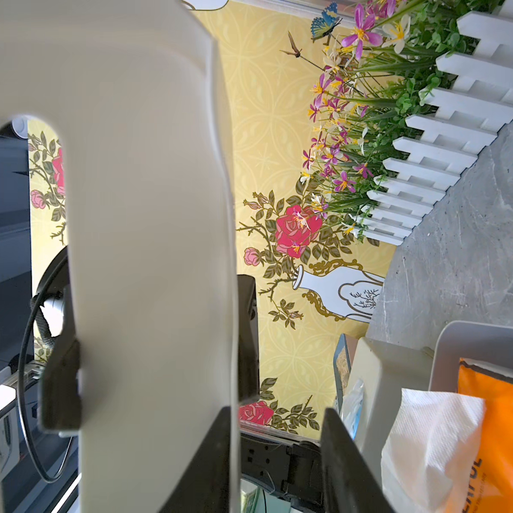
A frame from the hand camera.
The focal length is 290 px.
Question: The gripper should back off from the white tissue at (433, 442); which way should it move sideways?
Answer: left

Question: Will the fingertips go beyond the white tissue at (433, 442) if the gripper is pushed forward 1 in? Answer yes or no.
Answer: no

